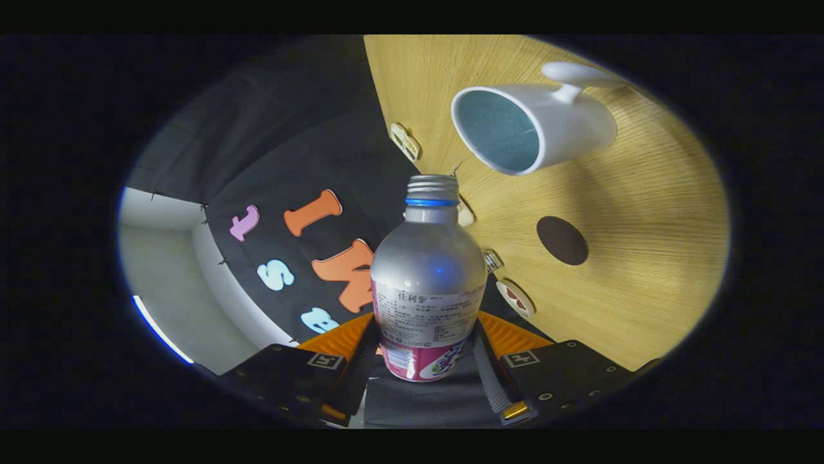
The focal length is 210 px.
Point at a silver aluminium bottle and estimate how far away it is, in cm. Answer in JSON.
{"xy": [427, 270], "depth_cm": 9.3}
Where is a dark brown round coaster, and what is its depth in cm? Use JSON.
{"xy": [562, 240], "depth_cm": 28.2}
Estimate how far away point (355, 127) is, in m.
0.705
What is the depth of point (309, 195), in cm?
77.2
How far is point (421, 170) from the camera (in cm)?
61.1
